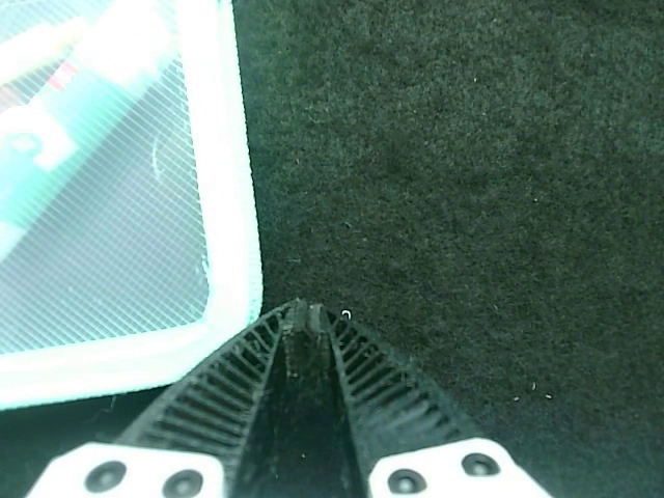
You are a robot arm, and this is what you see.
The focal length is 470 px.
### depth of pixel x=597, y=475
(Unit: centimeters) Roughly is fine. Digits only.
13

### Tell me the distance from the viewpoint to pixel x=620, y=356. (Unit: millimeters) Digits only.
134

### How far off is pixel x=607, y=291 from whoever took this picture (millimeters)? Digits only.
136

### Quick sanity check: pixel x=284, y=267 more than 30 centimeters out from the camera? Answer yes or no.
no

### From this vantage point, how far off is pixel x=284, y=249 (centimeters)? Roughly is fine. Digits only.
14

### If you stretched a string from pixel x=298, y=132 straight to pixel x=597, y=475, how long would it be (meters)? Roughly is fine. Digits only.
0.13

